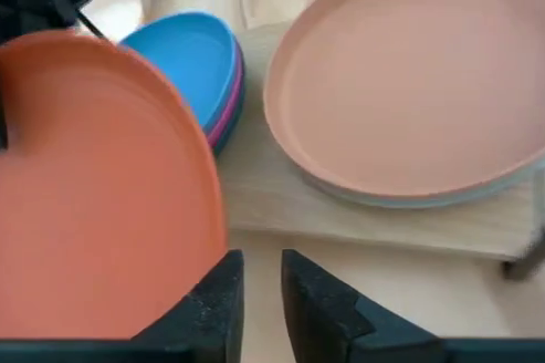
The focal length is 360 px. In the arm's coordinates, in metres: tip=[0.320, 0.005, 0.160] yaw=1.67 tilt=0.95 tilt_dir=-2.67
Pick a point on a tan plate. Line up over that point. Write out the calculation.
Tan plate: at (427, 90)
Going straight down, the gripper lands at: (349, 326)
Offset right in the picture: about 0.076 m
Offset up in the picture: about 0.149 m
Picture right, in the arm's axes = (cos(yaw), sin(yaw)) = (cos(1.67), sin(1.67)) = (-0.099, 0.995)
Picture up, in the arm's axes = (-sin(yaw), cos(yaw)) = (-0.995, -0.099)
Move = offset right * picture right + offset up * picture up = 0.076 * (-0.099, 0.995) + 0.149 * (-0.995, -0.099) = (-0.156, 0.061) m
New position = tip + move = (0.320, 0.005) + (-0.156, 0.061) = (0.164, 0.066) m
Length of the move = sqrt((-0.156)^2 + 0.061^2) = 0.168 m
Lined up already (within 0.02 m)? 0.168 >= 0.02, so no
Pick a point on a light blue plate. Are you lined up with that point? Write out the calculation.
Light blue plate: at (186, 43)
Going straight down, the gripper lands at: (349, 326)
Offset right in the picture: about -0.101 m
Offset up in the picture: about 0.248 m
Picture right, in the arm's axes = (cos(yaw), sin(yaw)) = (cos(1.67), sin(1.67)) = (-0.099, 0.995)
Picture up, in the arm's axes = (-sin(yaw), cos(yaw)) = (-0.995, -0.099)
Move = offset right * picture right + offset up * picture up = -0.101 * (-0.099, 0.995) + 0.248 * (-0.995, -0.099) = (-0.237, -0.125) m
New position = tip + move = (0.320, 0.005) + (-0.237, -0.125) = (0.083, -0.120) m
Length of the move = sqrt((-0.237)^2 + (-0.125)^2) = 0.268 m
Lined up (within 0.02 m)? 0.268 >= 0.02, so no
